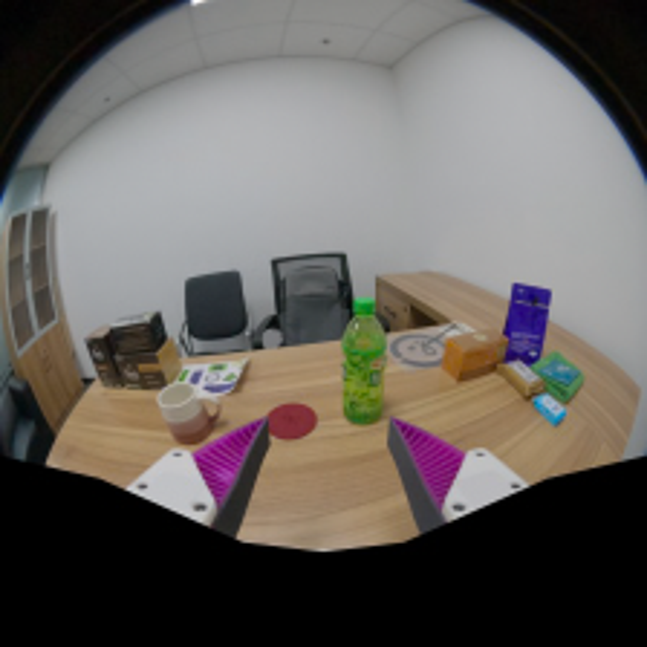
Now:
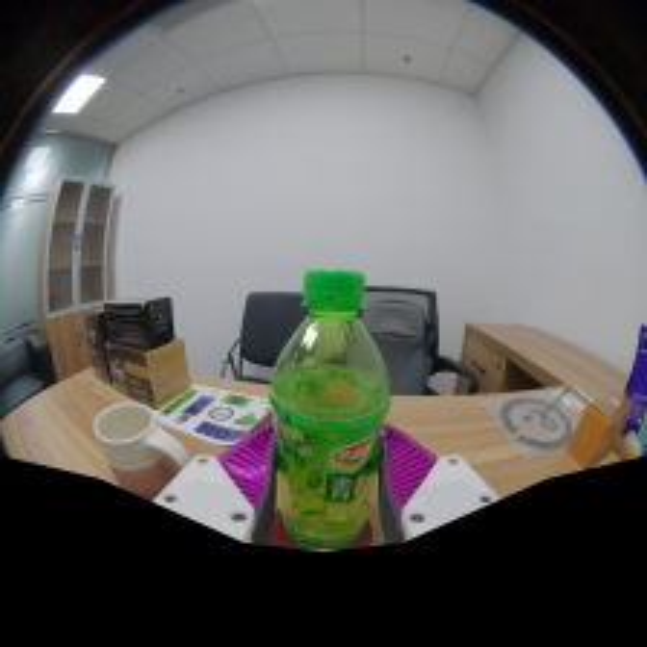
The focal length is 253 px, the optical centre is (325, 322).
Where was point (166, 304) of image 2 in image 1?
[158, 317]
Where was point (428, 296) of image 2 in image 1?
[340, 257]
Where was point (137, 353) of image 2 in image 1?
[148, 356]
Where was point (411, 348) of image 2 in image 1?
[330, 303]
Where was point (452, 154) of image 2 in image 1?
[360, 126]
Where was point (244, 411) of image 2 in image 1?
[225, 372]
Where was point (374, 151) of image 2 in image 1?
[284, 132]
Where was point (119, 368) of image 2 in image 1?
[133, 371]
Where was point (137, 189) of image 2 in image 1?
[69, 202]
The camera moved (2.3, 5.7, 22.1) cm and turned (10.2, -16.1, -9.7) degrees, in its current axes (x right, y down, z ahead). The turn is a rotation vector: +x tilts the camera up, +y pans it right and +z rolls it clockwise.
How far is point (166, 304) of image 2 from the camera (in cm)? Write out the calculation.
Match in image 1: (158, 317)
Lens distortion: too large to triangulate
Depth by eye ≈ 33.7 cm
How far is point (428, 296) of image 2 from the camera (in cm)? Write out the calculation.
Match in image 1: (340, 257)
Lens distortion: too large to triangulate
Depth by eye ≈ 107.9 cm
